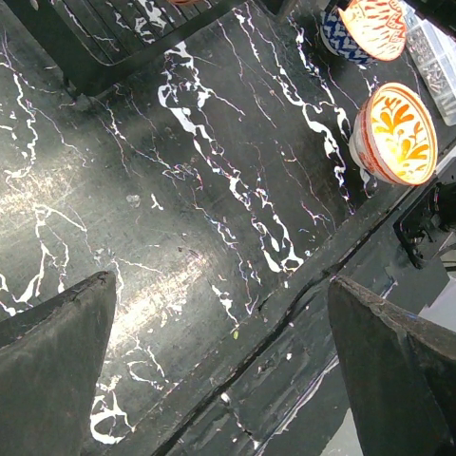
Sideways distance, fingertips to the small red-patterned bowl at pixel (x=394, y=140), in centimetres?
It comes to 21 cm to the right.

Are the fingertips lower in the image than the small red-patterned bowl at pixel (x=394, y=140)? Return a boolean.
True.

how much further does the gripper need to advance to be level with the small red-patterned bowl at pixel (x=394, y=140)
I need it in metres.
Approx. 0.32 m.

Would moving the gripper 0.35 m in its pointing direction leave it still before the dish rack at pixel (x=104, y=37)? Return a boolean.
false

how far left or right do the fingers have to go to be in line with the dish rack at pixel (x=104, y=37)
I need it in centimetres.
I'd say 10 cm to the left.

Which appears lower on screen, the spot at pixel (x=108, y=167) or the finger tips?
In the image, the finger tips appear lower than the spot at pixel (x=108, y=167).

